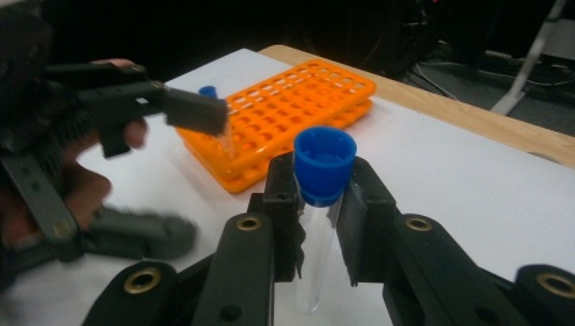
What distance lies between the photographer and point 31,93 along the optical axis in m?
0.150

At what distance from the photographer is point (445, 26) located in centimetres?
178.1

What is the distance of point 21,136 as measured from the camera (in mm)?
131

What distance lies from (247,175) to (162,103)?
0.147 metres

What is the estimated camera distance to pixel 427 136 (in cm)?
37.7

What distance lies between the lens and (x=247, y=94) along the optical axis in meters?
0.393

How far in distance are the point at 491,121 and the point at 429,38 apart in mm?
1643

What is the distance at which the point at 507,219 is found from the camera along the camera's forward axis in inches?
10.99

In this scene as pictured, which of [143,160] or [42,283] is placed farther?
[143,160]

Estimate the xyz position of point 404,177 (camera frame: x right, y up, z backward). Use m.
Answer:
(0.131, -0.016, -0.328)

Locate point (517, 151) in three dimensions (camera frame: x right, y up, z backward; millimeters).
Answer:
(271, 13, -344)

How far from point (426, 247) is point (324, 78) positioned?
1.240ft

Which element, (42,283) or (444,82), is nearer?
(42,283)

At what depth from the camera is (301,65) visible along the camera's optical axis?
0.443 meters

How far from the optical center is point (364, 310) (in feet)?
0.755

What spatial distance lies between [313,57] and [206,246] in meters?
0.456

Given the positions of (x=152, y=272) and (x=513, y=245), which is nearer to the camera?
(x=152, y=272)

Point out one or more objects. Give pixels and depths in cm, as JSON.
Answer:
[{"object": "blue-capped test tube", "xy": [316, 204], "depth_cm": 8.6}]
